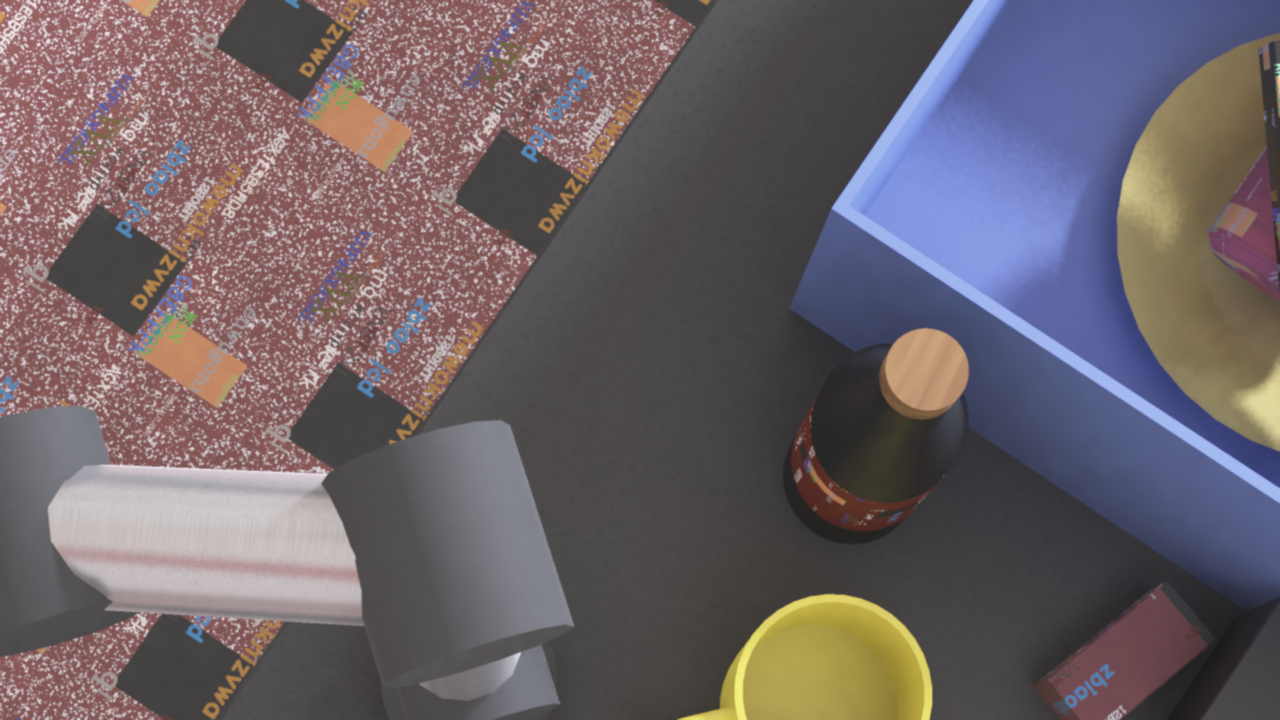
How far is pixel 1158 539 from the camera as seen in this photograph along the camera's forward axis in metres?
1.19

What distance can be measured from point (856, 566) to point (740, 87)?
22.3 cm

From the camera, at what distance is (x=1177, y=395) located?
1.23 metres

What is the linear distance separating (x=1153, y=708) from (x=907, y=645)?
0.470ft

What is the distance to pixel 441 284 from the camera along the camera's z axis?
85.96 inches

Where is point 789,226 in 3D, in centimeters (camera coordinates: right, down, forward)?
(6.7, -6.0, 123.6)

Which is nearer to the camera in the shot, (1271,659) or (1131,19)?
(1271,659)

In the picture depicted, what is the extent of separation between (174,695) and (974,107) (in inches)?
41.89

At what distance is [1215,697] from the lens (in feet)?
3.69

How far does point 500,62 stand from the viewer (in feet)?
7.30

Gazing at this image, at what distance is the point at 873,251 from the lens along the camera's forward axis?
3.536 ft

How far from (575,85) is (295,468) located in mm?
382

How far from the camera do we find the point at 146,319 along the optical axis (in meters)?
2.17

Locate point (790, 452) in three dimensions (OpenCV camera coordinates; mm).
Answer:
(65, 40, 1184)

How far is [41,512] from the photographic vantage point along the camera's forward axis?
807 millimetres

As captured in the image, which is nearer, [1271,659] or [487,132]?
[1271,659]

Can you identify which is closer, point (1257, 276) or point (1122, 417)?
point (1122, 417)
